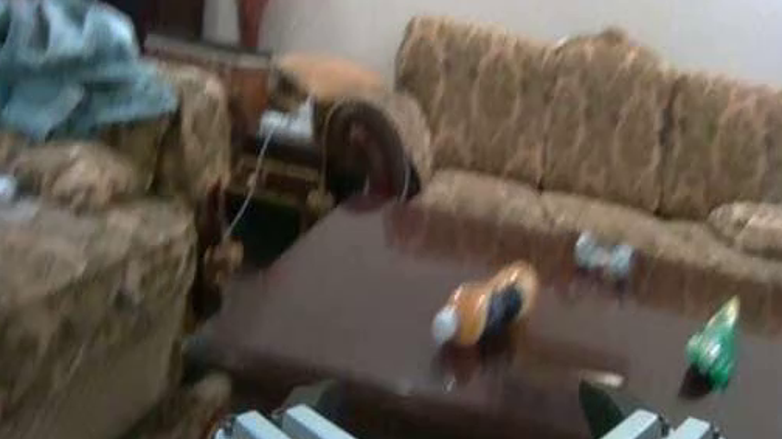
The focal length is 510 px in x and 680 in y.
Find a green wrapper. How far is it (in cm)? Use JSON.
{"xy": [712, 345], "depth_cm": 81.2}
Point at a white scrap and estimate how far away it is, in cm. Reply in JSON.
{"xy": [604, 255], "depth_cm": 118.4}
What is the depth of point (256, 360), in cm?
67.9
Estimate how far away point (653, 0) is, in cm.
255.8
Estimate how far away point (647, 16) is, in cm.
257.2
